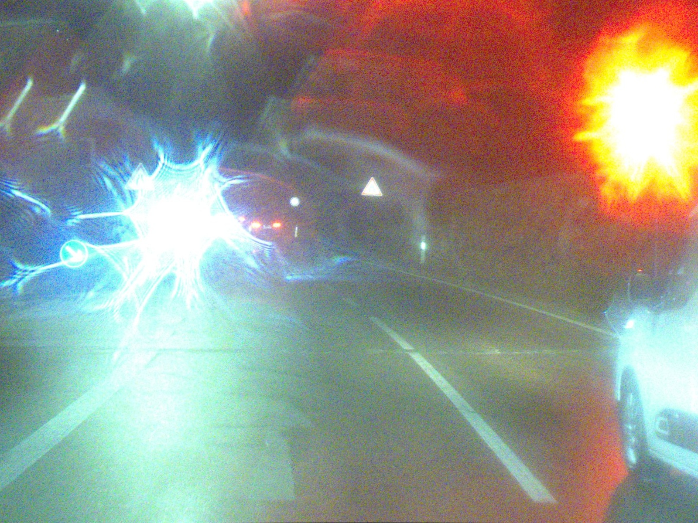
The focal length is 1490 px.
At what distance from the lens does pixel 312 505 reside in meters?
8.31

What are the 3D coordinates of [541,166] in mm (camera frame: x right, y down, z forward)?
(6591, -3219, 51057)

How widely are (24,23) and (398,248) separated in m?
28.9

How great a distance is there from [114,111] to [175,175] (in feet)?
7.75

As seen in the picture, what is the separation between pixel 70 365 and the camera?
108 ft

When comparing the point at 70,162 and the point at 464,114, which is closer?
the point at 70,162

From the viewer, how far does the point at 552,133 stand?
49477 mm

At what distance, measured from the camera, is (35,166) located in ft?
108

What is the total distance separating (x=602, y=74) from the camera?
4411 cm

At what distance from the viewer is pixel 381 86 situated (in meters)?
59.5

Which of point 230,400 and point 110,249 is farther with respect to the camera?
point 110,249

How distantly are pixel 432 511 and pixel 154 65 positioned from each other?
3386 centimetres

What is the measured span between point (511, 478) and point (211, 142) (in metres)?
32.8

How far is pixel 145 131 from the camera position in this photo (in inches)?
1610

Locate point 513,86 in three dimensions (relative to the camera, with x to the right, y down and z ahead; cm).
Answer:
(566, -601, 5151)

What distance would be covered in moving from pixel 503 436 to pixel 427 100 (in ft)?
162

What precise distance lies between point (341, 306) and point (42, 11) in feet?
94.3

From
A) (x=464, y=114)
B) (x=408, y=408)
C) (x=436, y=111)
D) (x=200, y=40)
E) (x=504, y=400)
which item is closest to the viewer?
(x=408, y=408)

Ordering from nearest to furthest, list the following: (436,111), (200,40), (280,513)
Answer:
1. (280,513)
2. (200,40)
3. (436,111)

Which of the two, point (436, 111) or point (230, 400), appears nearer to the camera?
point (230, 400)

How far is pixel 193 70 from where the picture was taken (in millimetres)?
40898

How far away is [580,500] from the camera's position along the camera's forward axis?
8.38m

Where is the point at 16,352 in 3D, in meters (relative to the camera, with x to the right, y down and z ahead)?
(-7.31, 1.99, 32.91)
